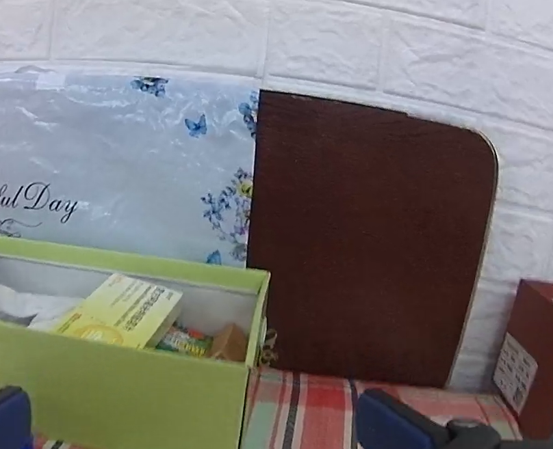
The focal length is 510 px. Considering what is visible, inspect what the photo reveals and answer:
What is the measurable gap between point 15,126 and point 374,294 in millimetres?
358

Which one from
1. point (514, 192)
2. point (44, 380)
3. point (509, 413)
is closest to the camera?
point (44, 380)

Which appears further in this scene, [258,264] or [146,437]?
[258,264]

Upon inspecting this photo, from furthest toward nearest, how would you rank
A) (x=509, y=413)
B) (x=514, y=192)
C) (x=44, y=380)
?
(x=514, y=192)
(x=509, y=413)
(x=44, y=380)

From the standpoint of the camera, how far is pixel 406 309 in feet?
1.442

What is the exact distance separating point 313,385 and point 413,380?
10.3cm

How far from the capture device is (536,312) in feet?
1.305

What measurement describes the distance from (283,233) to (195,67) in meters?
0.164

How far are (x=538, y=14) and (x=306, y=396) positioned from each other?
0.408 meters

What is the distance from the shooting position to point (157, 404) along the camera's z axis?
28.6 cm

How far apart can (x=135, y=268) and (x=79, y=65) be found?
0.644 feet

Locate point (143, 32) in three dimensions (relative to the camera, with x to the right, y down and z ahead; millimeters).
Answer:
(-113, -175, 423)

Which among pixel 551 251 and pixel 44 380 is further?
pixel 551 251

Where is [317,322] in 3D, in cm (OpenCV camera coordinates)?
(3.8, 8.6, 44.7)

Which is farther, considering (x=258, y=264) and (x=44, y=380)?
(x=258, y=264)

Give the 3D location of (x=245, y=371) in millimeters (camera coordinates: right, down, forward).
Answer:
(-16, 82, 277)

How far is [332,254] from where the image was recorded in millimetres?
434

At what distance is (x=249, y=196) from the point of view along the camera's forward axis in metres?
0.428

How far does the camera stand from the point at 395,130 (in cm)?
41.3

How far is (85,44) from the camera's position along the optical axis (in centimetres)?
42.6

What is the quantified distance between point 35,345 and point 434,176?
1.097 feet

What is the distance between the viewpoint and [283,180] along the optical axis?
16.69 inches

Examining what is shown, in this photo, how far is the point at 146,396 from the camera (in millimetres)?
285
